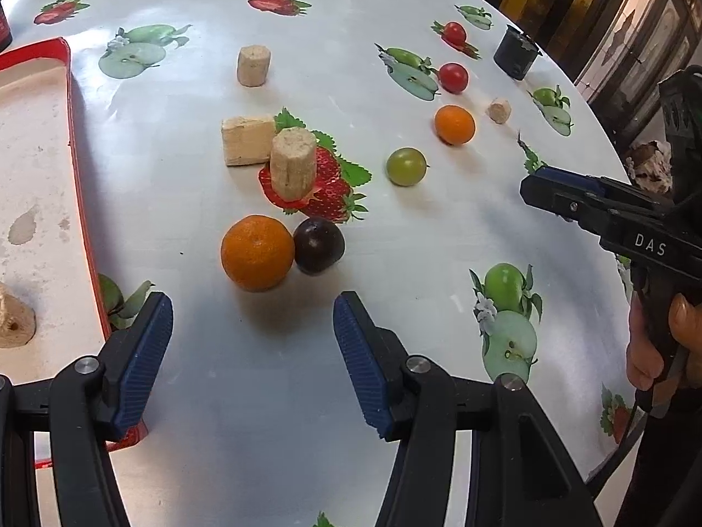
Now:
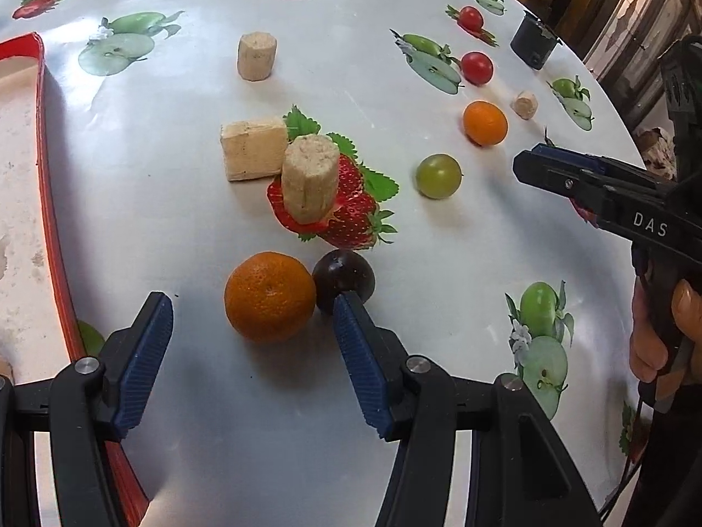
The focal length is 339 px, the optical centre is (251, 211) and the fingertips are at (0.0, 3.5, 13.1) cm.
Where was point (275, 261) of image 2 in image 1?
[262, 220]
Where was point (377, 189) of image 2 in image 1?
[352, 177]
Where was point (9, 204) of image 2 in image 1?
[38, 180]
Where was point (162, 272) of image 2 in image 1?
[172, 234]
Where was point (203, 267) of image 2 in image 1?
[205, 231]
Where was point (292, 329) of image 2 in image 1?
[274, 276]
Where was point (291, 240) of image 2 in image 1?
[277, 213]
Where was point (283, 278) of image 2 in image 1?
[267, 231]
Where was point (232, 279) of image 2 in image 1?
[227, 234]
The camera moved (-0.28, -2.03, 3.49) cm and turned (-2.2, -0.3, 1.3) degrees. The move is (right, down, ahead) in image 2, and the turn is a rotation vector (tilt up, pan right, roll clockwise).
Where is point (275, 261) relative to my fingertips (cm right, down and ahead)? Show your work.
In image 1: (262, 220)
Lens distortion: small
Corrected for the turn = (262, 220) rotated by (2.2, 0.3, -1.3) degrees = (264, 207)
Disparity in y = 207 - 261 = -54 px
Pixels from centre = 207 - 211 = -4 px
Depth = (focal length * move down - pixels from centre * move ahead) / disparity = (339 * (-2.03) - (-4) * 3.49) / (-54) = (-688.17 - (-13.96)) / (-54) = -674.21 / (-54) = 12.5 cm
Right of the camera = (x - centre x) * depth / focal length = (275 - 251) * 12.5 / 339 = 0.9 cm
Down from the camera = (y - centre y) * depth / focal length = (261 - 211) * 12.5 / 339 = 1.8 cm
Offset = (right, down, depth) - fingertips = (0.9, 1.8, 12.5) - (0.0, 3.5, 13.1) = (0.9, -1.7, -0.6) cm
Would the fingertips close on that exact spot? maybe
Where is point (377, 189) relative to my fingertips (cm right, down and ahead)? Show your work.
In image 1: (352, 177)
Lens distortion: small
Corrected for the turn = (352, 177) rotated by (2.2, 0.3, -1.3) degrees = (353, 161)
Disparity in y = 161 - 189 = -28 px
Pixels from centre = 161 - 211 = -50 px
Depth = (focal length * move down - pixels from centre * move ahead) / disparity = (339 * (-2.03) - (-50) * 3.49) / (-28) = (-688.17 - (-174.5)) / (-28) = -513.67 / (-28) = 18.3 cm
Right of the camera ~ 7.2 cm
Down from the camera ~ -1.2 cm
Offset = (right, down, depth) - fingertips = (7.2, -1.2, 18.3) - (0.0, 3.5, 13.1) = (7.2, -4.7, 5.2) cm
Would the fingertips close on that exact spot? no
